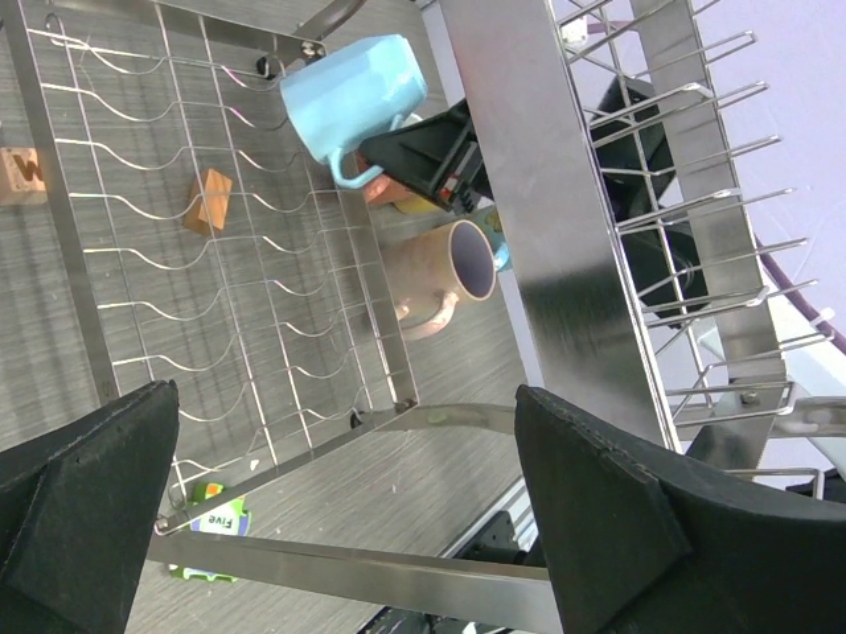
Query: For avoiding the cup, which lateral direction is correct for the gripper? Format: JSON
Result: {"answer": "left"}
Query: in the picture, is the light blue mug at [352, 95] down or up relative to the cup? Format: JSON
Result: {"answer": "up"}
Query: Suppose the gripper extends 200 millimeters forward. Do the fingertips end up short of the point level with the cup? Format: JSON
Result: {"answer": true}
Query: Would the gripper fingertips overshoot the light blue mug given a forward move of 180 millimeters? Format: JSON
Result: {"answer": false}
